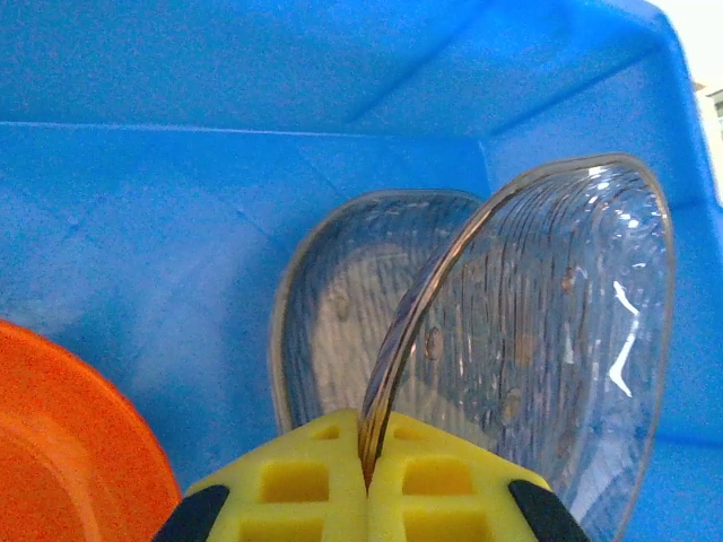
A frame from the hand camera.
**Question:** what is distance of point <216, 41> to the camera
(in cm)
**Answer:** 10.6

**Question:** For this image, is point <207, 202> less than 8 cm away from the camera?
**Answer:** No.

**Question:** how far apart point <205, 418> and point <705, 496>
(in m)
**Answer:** 0.201

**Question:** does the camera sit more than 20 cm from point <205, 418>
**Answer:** No.

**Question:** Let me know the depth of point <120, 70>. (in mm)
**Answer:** 108

